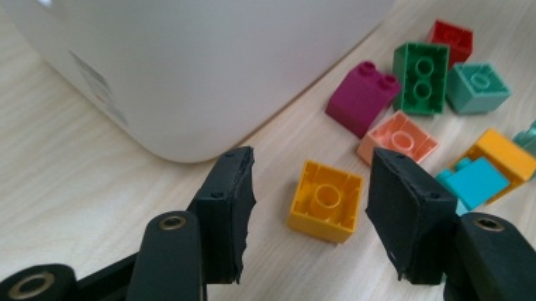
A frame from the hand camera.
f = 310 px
1. Turning the image 90 degrees counterclockwise, in which half would the magenta brick at x=365, y=94 land, bottom or top?
top
2. Tearing strips off a print of this image starting at its top, which of the magenta brick at x=365, y=94 or the orange block at x=322, y=213 is torn away first?
the magenta brick
3. Which side of the photo is the magenta brick at x=365, y=94 on, right or left?
right
